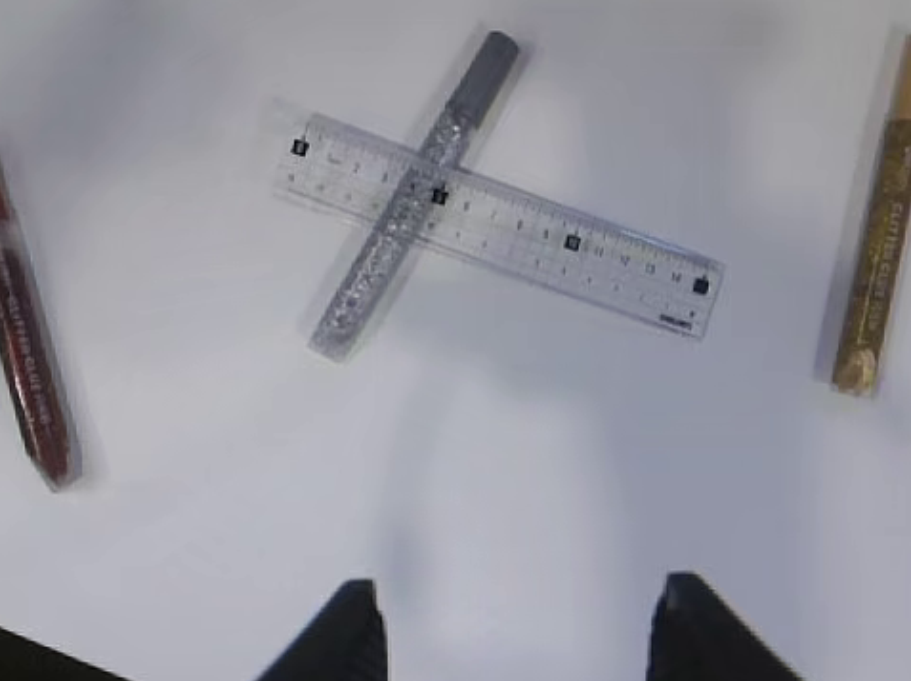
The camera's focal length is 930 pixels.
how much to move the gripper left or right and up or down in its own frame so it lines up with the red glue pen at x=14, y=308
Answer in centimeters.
Left by 17.1 centimeters, then down by 3.2 centimeters
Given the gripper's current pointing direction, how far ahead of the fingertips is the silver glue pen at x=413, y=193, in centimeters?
24.1 centimeters
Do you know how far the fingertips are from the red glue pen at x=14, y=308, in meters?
0.281 meters
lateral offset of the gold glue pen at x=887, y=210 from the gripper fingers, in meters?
Right by 0.137 meters
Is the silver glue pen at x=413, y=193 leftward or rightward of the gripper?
Left
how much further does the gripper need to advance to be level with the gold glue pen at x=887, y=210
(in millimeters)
230 millimeters
